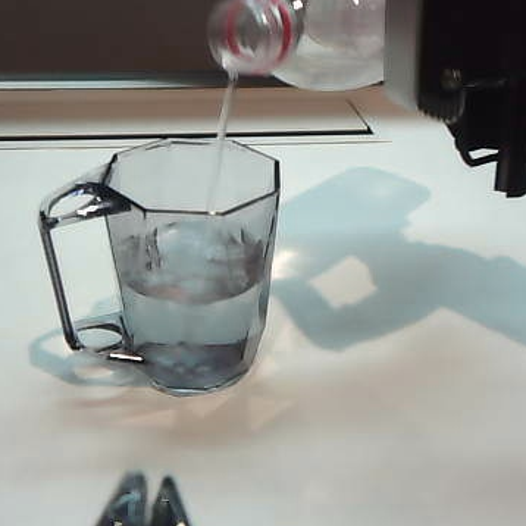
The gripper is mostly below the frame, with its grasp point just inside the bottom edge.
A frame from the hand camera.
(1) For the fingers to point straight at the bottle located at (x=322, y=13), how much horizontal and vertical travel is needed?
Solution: About 5.0 cm to the right and 2.6 cm up.
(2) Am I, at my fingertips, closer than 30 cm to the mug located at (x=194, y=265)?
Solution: Yes.
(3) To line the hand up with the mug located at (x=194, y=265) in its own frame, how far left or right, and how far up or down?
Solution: The in-plane displacement from the gripper axis to the mug located at (x=194, y=265) amounts to 0.2 cm to the left and 6.7 cm down.
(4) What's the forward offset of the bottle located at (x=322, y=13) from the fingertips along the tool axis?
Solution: 21.9 cm in the pointing direction.
